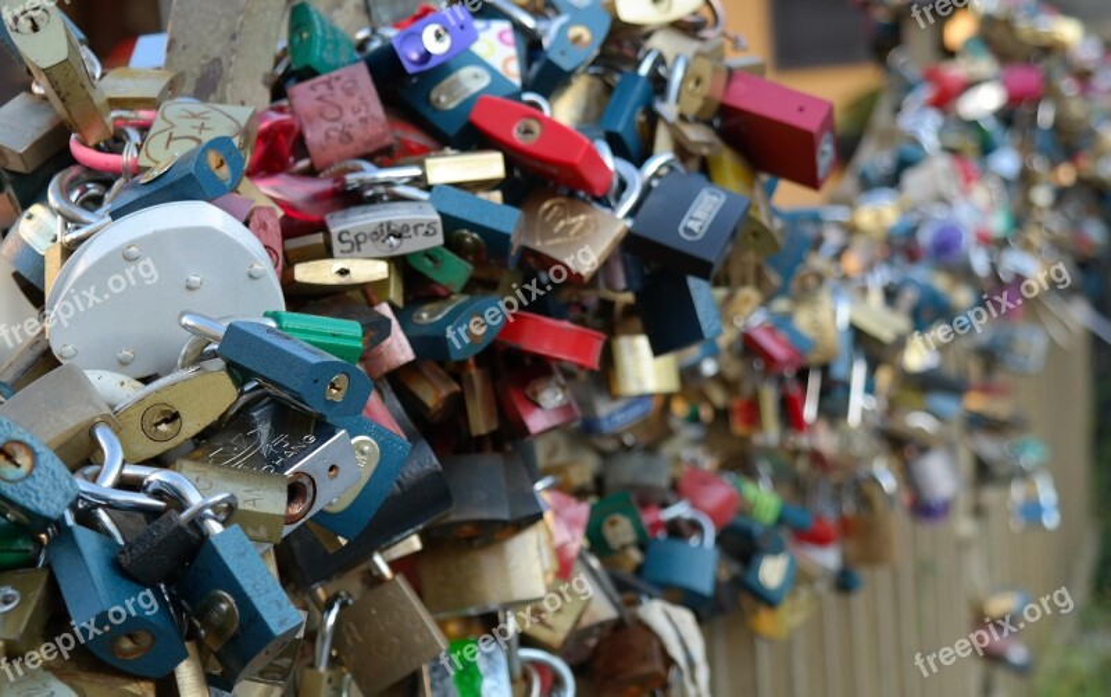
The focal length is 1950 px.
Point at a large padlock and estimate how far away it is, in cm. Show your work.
Position in the image: (114, 606)
Edge pixels: (57, 533), (168, 674)
Apparent size = √((168 − 57)² + (674 − 533)²) = 179 px
Physical size ≈ 5.0 cm
Distance from the camera = focal length × physical size / apparent size = 1950 × 5.0 / 179 = 54.5 cm
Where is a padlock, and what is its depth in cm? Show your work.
Position in the image: (234, 594)
Edge pixels: (156, 472), (264, 664)
Apparent size = √((264 − 156)² + (664 − 472)²) = 220 px
Physical size ≈ 6.2 cm
Distance from the camera = focal length × physical size / apparent size = 1950 × 6.2 / 220 = 55.0 cm
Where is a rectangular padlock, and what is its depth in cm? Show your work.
Position in the image: (196, 129)
Edge pixels: (143, 140), (257, 118)
Apparent size = √((257 − 143)² + (140 − 118)²) = 116 px
Physical size ≈ 4.1 cm
Distance from the camera = focal length × physical size / apparent size = 1950 × 4.1 / 116 = 68.9 cm
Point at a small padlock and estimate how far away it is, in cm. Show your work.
Position in the image: (286, 365)
Edge pixels: (181, 317), (365, 401)
Apparent size = √((365 − 181)² + (401 − 317)²) = 202 px
Physical size ≈ 6.1 cm
Distance from the camera = focal length × physical size / apparent size = 1950 × 6.1 / 202 = 58.9 cm
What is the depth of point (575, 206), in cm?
77.5
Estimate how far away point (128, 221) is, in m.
0.63
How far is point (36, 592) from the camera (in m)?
0.55
